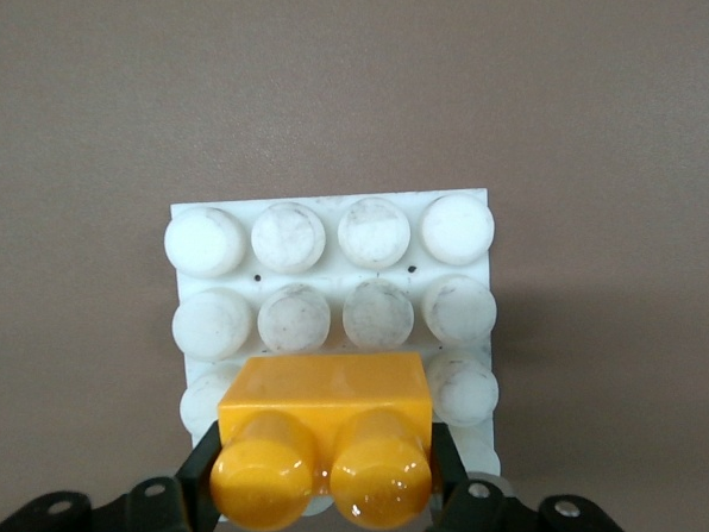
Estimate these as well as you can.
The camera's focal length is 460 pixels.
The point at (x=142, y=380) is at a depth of 19.7cm.
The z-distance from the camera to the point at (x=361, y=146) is 19.0cm.
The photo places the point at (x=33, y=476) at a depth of 19.9cm.
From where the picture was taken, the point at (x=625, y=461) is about 20.3cm away.
